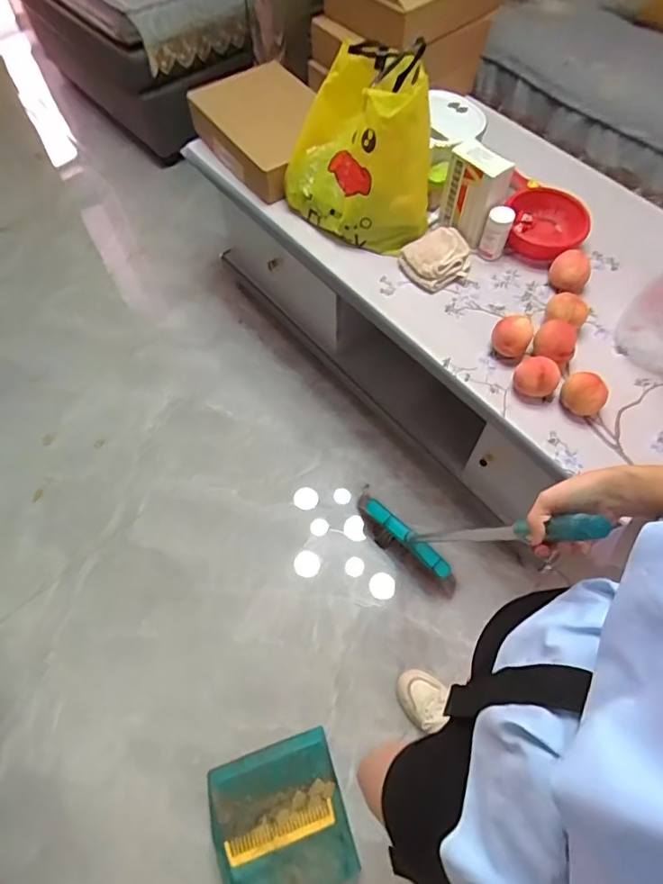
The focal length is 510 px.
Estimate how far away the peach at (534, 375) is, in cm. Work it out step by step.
Endpoints: (512, 377), (561, 377)
Physical size ≈ 8.6 cm
Size in pixels = 561 - 512 = 49 px
Depth = focal length · physical size / size in pixels = 510 · 8.6 / 49 = 89.5 cm
